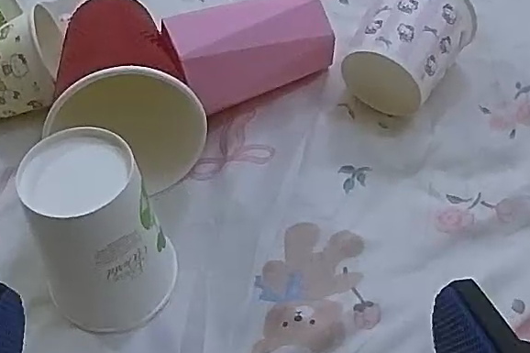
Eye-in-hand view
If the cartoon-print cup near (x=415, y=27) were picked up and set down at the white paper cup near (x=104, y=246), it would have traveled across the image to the left.
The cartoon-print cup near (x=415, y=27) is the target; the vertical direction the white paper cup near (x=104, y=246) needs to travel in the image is up.
